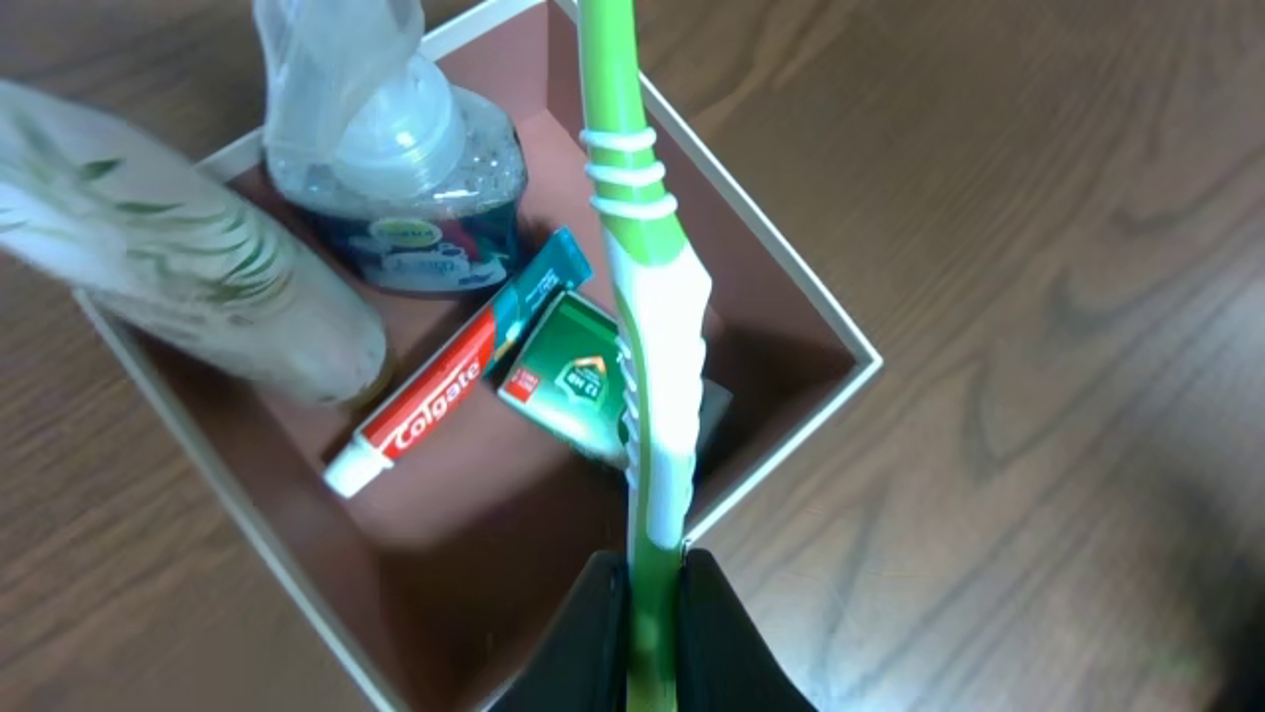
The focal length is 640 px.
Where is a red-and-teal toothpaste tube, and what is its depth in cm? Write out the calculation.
Pixel: (402, 424)
Opposite edges: (336, 490), (577, 248)
Size in the image = √((577 − 336)² + (490 − 248)²) = 342 px
Physical size ≈ 14.2 cm
Depth = focal length × physical size ÷ size in the image = 640 × 14.2 ÷ 342 = 26.6 cm
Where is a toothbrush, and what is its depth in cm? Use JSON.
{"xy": [657, 267], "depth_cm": 7.7}
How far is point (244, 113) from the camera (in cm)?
30.0
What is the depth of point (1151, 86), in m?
0.39
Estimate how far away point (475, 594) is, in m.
0.27
